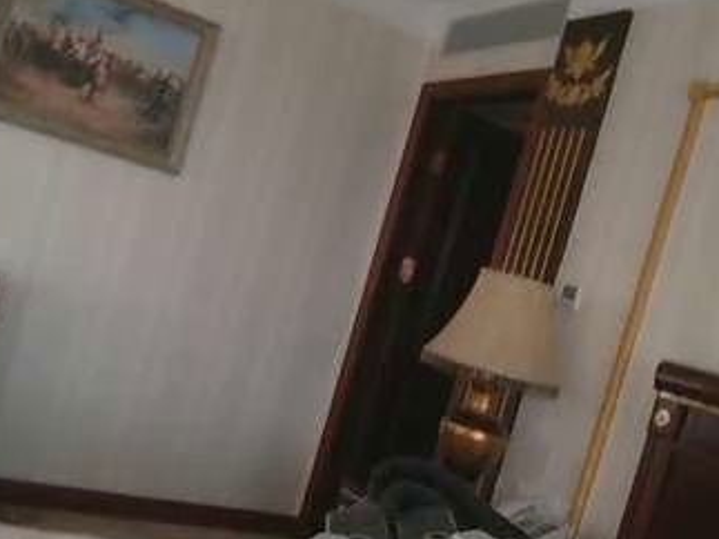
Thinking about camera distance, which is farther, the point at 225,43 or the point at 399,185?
the point at 399,185

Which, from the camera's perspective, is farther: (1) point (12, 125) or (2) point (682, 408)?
(1) point (12, 125)

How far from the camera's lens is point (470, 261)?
3.736m

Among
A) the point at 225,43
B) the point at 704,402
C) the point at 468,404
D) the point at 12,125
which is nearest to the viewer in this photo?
the point at 704,402

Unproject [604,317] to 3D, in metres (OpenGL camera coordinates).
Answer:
(0.725, -0.144, -2.627)

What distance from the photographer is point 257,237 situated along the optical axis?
140.94 inches

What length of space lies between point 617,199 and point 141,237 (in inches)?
68.51

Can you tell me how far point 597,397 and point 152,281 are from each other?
173.8cm

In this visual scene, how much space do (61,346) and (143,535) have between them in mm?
778

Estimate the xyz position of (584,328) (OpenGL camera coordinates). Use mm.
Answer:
(681, -182, -2686)

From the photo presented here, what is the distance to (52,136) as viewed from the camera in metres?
3.140

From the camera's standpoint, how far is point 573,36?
3.052 m

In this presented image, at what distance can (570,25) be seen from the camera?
3.067 metres

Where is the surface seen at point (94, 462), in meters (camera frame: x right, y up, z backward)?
(-1.032, -0.750, -3.349)

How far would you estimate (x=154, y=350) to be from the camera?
3419 mm

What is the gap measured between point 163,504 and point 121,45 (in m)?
1.781

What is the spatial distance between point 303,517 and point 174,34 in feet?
6.789

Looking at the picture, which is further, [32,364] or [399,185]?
[399,185]

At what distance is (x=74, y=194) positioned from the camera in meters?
3.206

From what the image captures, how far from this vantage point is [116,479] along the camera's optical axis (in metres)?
3.396

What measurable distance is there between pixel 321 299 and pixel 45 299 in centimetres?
113.9

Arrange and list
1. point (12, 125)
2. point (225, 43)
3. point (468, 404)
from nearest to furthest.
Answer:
point (468, 404), point (12, 125), point (225, 43)

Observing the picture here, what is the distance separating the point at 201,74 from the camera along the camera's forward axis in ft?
11.079
